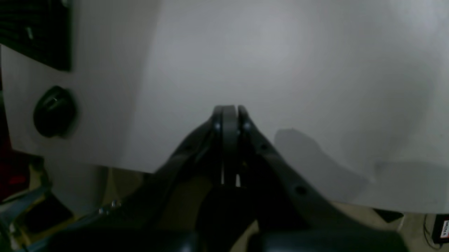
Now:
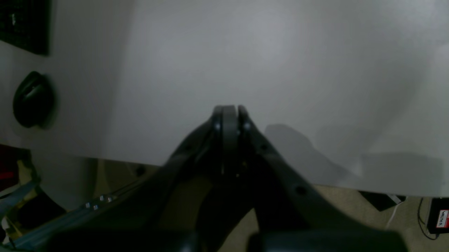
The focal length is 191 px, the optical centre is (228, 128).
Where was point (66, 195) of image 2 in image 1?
[76, 201]
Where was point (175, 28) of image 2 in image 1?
[190, 52]
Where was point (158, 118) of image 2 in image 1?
[172, 132]
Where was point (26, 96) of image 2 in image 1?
[48, 108]
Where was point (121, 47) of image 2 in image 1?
[140, 67]
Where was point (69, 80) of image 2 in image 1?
[89, 95]
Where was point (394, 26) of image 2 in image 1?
[386, 59]
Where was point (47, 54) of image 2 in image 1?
[69, 69]
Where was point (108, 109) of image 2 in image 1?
[125, 122]
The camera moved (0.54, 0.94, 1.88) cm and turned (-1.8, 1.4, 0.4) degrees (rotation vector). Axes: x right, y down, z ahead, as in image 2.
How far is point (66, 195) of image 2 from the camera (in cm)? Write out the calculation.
In image 1: (76, 201)
Lens distortion: small
Without the rotation = (76, 201) rotated by (1.8, -1.4, -0.4) degrees = (71, 197)
Parallax in x = 71 - 66 = 5 px, too small to triangulate
Estimated depth ≈ 78.2 cm
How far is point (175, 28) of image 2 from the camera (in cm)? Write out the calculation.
In image 1: (190, 52)
Lens distortion: small
Without the rotation = (190, 52) rotated by (1.8, -1.4, -0.4) degrees = (184, 45)
Parallax in y = 45 - 28 = 17 px
Pixels from centre = 45 - 128 = -83 px
Depth = (focal length * move down - pixels from centre * move ahead) / parallax = (191 * 0.94 - (-83) * 1.88) / 17 = (179.54 - (-156.04)) / 17 = 335.58 / 17 = 19.7 cm
